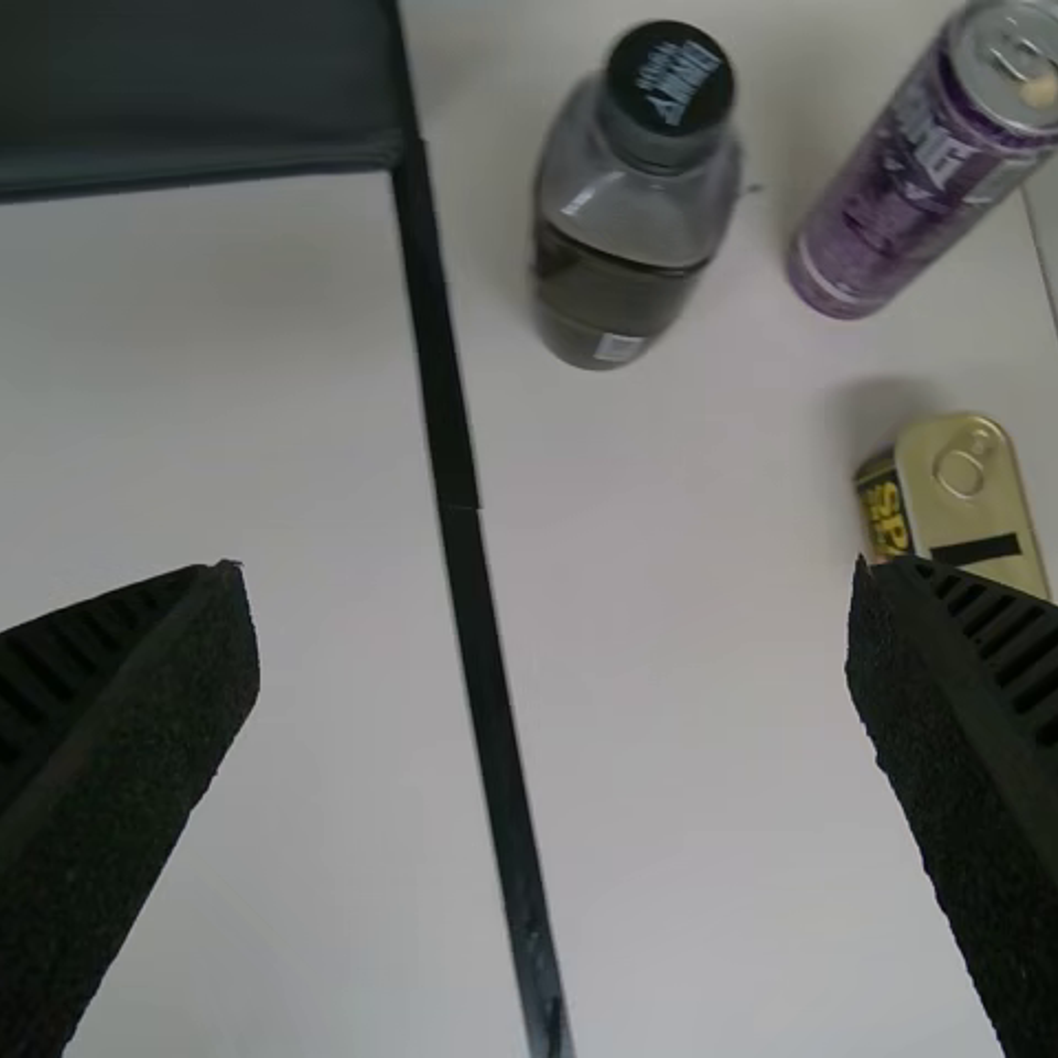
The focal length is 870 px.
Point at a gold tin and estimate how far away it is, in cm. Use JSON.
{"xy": [944, 497], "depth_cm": 37.0}
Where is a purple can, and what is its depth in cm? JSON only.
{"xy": [1006, 82], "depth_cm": 27.7}
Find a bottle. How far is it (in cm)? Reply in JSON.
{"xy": [640, 164], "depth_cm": 25.6}
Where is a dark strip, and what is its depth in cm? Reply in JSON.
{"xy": [988, 549], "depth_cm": 36.9}
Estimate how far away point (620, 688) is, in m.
0.38
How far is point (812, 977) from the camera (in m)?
0.37
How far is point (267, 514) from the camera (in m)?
0.37
